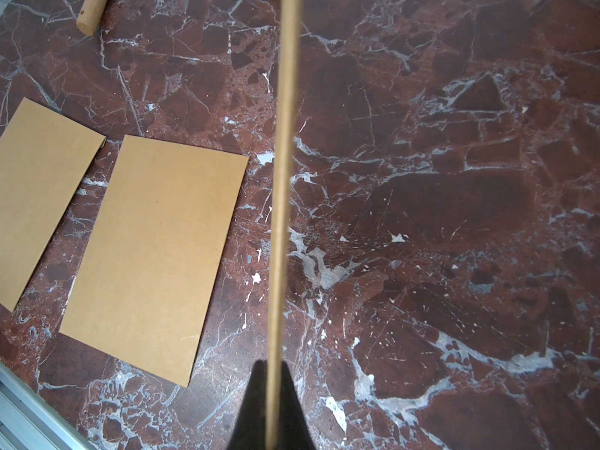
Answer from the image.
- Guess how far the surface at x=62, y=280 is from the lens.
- 0.272 m.
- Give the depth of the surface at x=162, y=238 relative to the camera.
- 0.269 m.
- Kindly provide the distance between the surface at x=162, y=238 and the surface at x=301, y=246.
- 0.157 m.
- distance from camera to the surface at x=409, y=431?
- 0.225 m.
